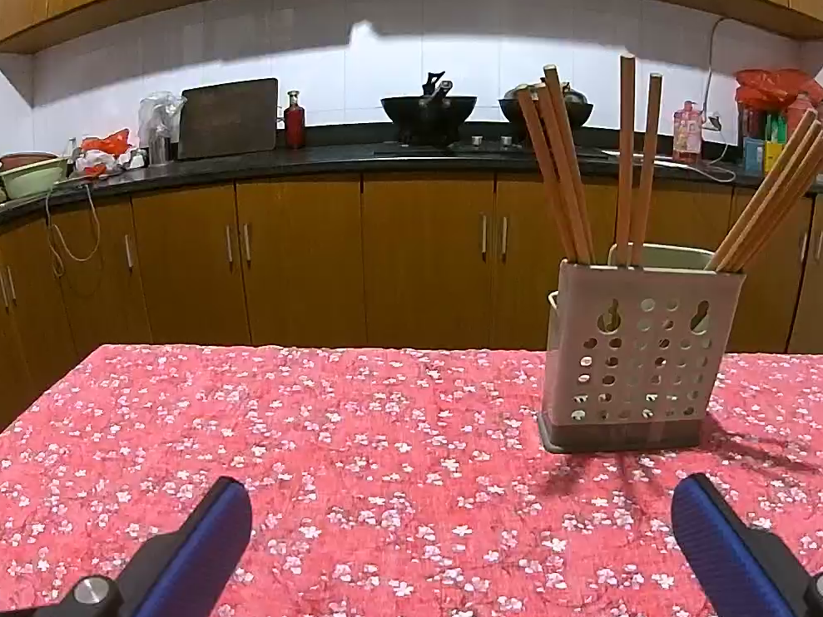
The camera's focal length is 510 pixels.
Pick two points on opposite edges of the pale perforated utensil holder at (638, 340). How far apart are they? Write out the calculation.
Actual span ≈ 15.2 cm
Edges: (632, 449), (650, 244)
Span in the image = √((650 − 632)² + (449 − 244)²) = 206 px
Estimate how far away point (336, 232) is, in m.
1.401
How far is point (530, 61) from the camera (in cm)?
174.0
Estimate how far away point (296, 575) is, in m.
0.247
